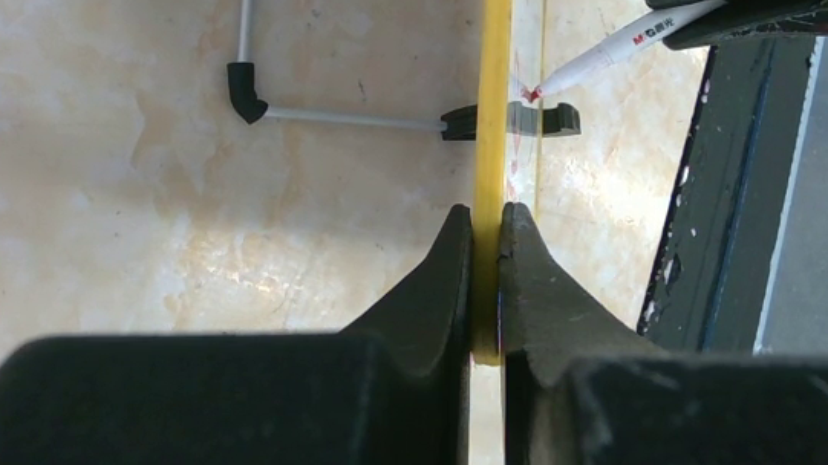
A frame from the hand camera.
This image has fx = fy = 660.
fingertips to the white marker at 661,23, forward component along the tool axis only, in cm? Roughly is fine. 9 cm forward.
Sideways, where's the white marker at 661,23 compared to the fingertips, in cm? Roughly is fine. For the white marker at 661,23: 6 cm right.
